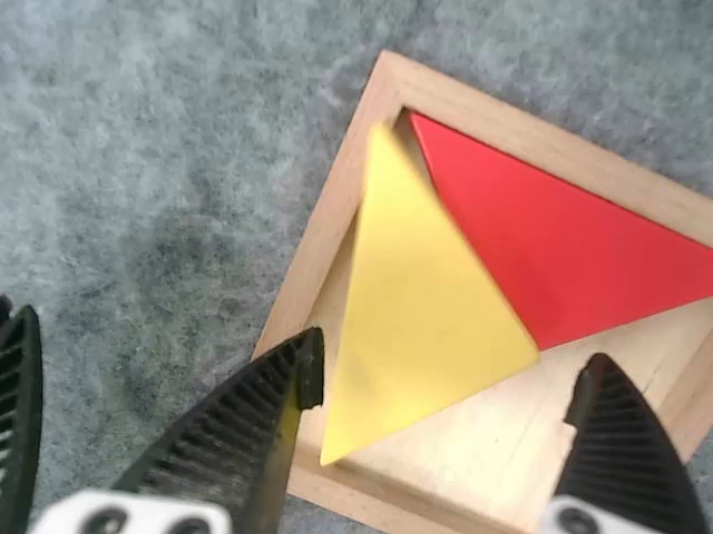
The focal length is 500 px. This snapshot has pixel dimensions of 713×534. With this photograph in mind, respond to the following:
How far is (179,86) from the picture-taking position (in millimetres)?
136

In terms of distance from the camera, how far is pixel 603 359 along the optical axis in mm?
112

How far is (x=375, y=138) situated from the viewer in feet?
0.407

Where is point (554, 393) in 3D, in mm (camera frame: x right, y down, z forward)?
(59, 38, 148)

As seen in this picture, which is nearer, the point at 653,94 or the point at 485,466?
the point at 653,94

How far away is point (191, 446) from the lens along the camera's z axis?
0.086 m

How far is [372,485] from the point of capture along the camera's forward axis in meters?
0.156

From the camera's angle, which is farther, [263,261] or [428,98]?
[263,261]

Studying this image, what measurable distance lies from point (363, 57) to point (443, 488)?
0.129m

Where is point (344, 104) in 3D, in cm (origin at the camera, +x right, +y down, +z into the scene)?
(-0.2, -4.2, 13.3)

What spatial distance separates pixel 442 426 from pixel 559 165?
0.271 ft

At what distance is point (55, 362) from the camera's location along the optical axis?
0.522 ft

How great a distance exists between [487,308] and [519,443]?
1.99 inches

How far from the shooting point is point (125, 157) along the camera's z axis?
14.2 cm

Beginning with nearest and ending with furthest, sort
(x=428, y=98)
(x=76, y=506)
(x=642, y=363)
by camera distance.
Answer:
(x=76, y=506) < (x=428, y=98) < (x=642, y=363)

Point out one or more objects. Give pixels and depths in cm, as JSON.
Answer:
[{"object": "red triangle", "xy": [557, 246], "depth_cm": 12.9}, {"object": "tray", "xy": [335, 213], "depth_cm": 13.3}, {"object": "yellow triangle", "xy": [423, 313], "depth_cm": 13.3}]

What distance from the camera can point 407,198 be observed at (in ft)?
0.413

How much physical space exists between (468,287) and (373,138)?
0.045m
